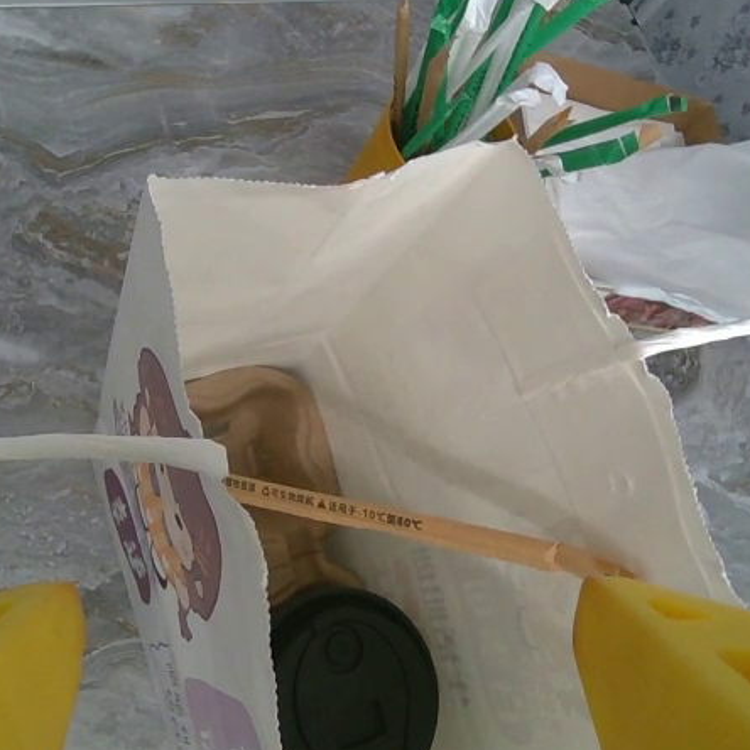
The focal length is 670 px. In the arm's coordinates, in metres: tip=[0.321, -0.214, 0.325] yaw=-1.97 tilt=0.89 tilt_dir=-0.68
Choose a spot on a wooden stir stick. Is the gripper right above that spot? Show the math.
Wooden stir stick: at (411, 526)
Going straight down, the gripper lands at: (243, 627)
Offset right in the image ≈ 0.075 m
Offset up in the image ≈ 0.036 m
Image right, in the arm's axes = (cos(yaw), sin(yaw)) = (cos(-1.97), sin(-1.97)) = (-0.389, -0.921)
Image up, in the arm's axes = (-sin(yaw), cos(yaw)) = (0.921, -0.389)
Move = offset right × image right + offset up × image up = 0.075 × (-0.389, -0.921) + 0.036 × (0.921, -0.389) = (0.004, -0.083) m
Goal = tip + move = (0.321, -0.214) + (0.004, -0.083) = (0.325, -0.297) m
Length of the move = √(0.004² + (-0.083)²) = 0.083 m
Lined up (within 0.02 m)? 0.083 ≥ 0.02, so no
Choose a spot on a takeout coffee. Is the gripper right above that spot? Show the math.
Takeout coffee: at (352, 681)
Going straight down, the gripper lands at: (243, 627)
Offset right in the image ≈ 0.072 m
Offset up in the image ≈ -0.017 m
Image right, in the arm's axes = (cos(yaw), sin(yaw)) = (cos(-1.97), sin(-1.97)) = (-0.389, -0.921)
Image up, in the arm's axes = (-sin(yaw), cos(yaw)) = (0.921, -0.389)
Move = offset right × image right + offset up × image up = 0.072 × (-0.389, -0.921) + (-0.017) × (0.921, -0.389) = (-0.044, -0.060) m
Goal = tip + move = (0.321, -0.214) + (-0.044, -0.060) = (0.277, -0.274) m
Length of the move = √((-0.044)² + (-0.060)²) = 0.074 m
Lined up (within 0.02 m)? 0.074 ≥ 0.02, so no
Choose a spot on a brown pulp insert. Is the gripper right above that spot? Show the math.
Brown pulp insert: at (259, 445)
Going straight down, the gripper lands at: (243, 627)
Offset right in the image ≈ 0.048 m
Offset up in the image ≈ 0.098 m
Image right, in the arm's axes = (cos(yaw), sin(yaw)) = (cos(-1.97), sin(-1.97)) = (-0.389, -0.921)
Image up, in the arm's axes = (-sin(yaw), cos(yaw)) = (0.921, -0.389)
Move = offset right × image right + offset up × image up = 0.048 × (-0.389, -0.921) + 0.098 × (0.921, -0.389) = (0.072, -0.082) m
Goal = tip + move = (0.321, -0.214) + (0.072, -0.082) = (0.393, -0.296) m
Length of the move = √(0.072² + (-0.082)²) = 0.109 m
Lined up (within 0.02 m)? 0.109 ≥ 0.02, so no
